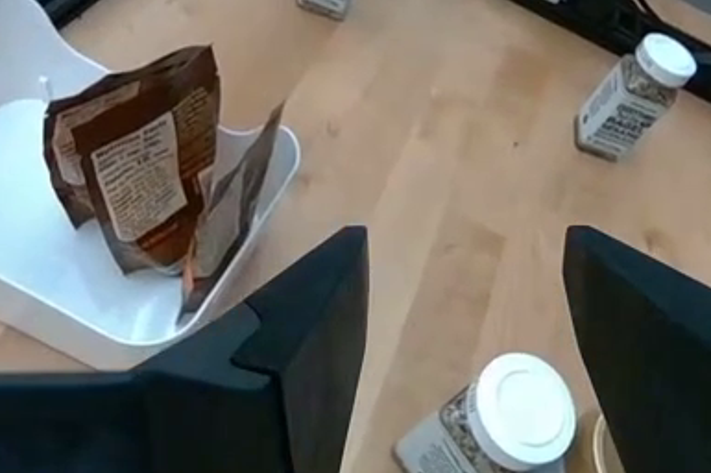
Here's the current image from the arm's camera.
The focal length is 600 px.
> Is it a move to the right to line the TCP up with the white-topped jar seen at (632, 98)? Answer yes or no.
Yes.
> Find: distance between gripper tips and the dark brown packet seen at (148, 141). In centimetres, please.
It's 20 cm.
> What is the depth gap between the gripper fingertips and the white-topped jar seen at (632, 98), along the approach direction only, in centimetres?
Around 35 cm to go.
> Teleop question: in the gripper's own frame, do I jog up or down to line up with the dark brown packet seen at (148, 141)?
Move down.
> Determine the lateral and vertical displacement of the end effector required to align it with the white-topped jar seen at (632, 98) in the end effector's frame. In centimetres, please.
Move the gripper 16 cm to the right and 6 cm down.
